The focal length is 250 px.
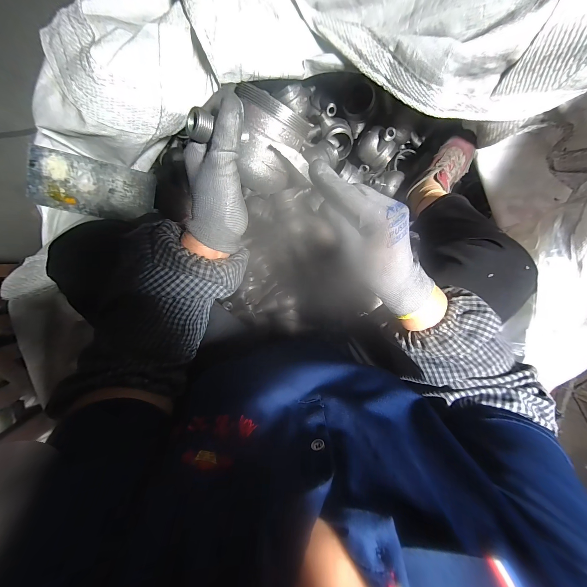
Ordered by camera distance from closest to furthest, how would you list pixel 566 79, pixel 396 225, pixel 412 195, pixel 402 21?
pixel 396 225, pixel 566 79, pixel 402 21, pixel 412 195

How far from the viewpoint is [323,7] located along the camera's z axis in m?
0.462

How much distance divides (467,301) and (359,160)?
1.730ft

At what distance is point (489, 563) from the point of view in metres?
0.131

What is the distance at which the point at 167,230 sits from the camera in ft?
0.802

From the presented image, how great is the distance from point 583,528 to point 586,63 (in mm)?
535

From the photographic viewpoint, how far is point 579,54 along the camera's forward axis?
0.324 metres

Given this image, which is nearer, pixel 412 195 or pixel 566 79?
pixel 566 79

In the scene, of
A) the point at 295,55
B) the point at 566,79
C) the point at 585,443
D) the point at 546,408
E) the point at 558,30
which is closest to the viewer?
the point at 546,408

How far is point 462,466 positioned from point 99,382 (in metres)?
0.316

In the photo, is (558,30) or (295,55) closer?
(558,30)

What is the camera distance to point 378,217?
21.5 centimetres

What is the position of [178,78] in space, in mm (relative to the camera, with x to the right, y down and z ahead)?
(-199, -371, 428)

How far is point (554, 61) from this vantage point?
336mm

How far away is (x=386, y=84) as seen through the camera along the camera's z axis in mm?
434

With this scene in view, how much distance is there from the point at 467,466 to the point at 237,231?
28.6cm

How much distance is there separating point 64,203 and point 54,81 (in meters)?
0.208

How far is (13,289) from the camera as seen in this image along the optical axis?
44.6 cm

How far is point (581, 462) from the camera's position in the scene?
108.2cm

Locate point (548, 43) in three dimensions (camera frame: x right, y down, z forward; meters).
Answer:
(0.321, -0.315, 0.313)

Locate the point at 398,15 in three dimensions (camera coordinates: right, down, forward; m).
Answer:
(0.171, -0.454, 0.406)

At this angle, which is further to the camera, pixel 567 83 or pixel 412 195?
pixel 412 195

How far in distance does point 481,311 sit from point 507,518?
167 mm
